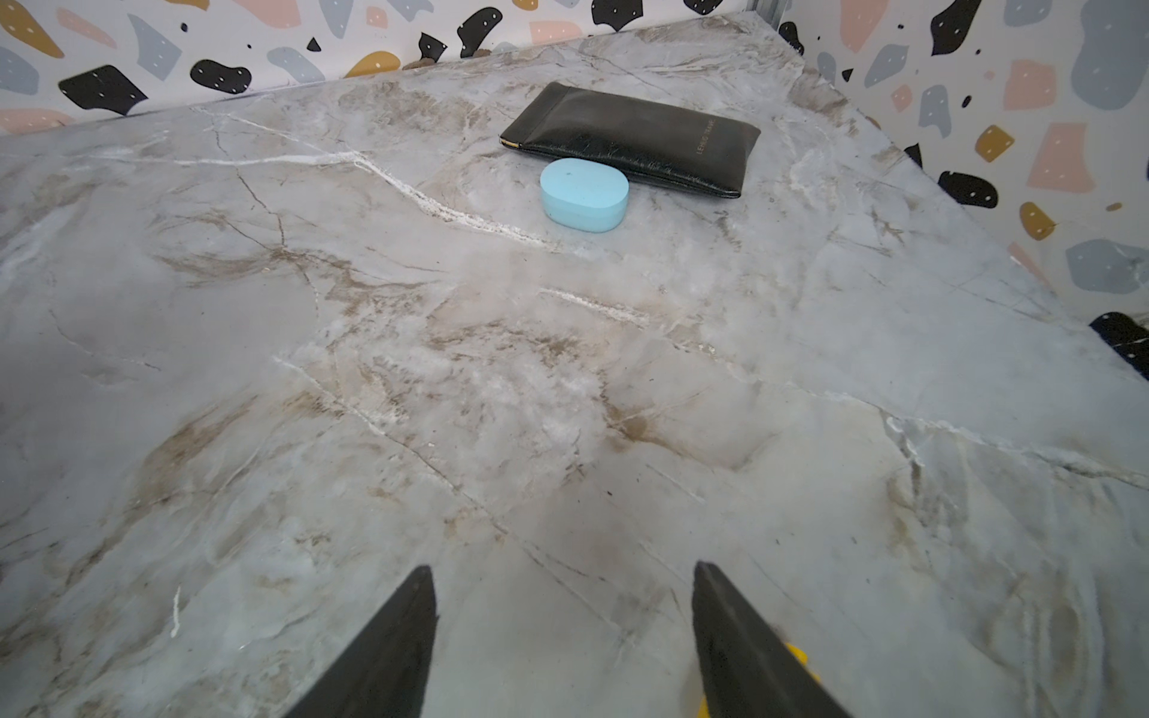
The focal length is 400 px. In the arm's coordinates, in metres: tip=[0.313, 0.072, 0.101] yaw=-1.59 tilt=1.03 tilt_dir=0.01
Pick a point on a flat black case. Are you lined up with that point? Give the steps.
Flat black case: pixel (634, 140)
Where the gripper would land if lowered vertically: (578, 605)
Offset right in the image ≈ 0.041 m
Offset up in the image ≈ 0.259 m
Image right, in the arm's axes = (cos(yaw), sin(yaw)) = (cos(-1.59), sin(-1.59)) = (-0.019, -1.000)
Image up, in the arm's axes = (-sin(yaw), cos(yaw)) = (1.000, -0.019)
Move = offset right × image right + offset up × image up = 0.041 × (-0.019, -1.000) + 0.259 × (1.000, -0.019) = (0.258, -0.046) m
Target = tip + move = (0.313, 0.072) + (0.258, -0.046) = (0.571, 0.026) m
Distance to move = √(0.258² + (-0.046)²) = 0.262 m
Lined up (within 0.02 m)? 0.262 ≥ 0.02, so no
